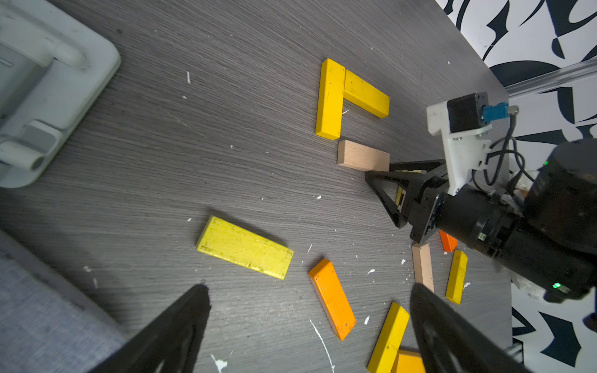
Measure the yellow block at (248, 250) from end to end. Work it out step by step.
Physical span: about 8.7 cm
Opposite edges: (202, 232), (288, 266)
Span in the image = sqrt((288 - 202)^2 + (266 - 232)^2) = 92 px
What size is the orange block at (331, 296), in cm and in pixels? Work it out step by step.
Physical span: about 8.8 cm
Opposite edges: (318, 264), (347, 334)
Span in the image = sqrt((347 - 318)^2 + (334 - 264)^2) = 76 px
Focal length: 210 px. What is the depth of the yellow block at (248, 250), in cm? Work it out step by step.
Distance = focal length * physical span / span in the image = 210 * 8.7 / 92 = 19.9 cm
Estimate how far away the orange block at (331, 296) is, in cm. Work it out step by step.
Distance = focal length * physical span / span in the image = 210 * 8.8 / 76 = 24.3 cm
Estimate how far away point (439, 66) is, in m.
0.44
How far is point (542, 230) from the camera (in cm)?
16.7
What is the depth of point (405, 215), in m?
0.24
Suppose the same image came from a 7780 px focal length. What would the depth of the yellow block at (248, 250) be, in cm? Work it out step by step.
Distance = focal length * physical span / span in the image = 7780 * 8.7 / 92 = 735.7 cm
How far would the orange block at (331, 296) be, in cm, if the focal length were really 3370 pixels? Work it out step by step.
Distance = focal length * physical span / span in the image = 3370 * 8.8 / 76 = 390.2 cm
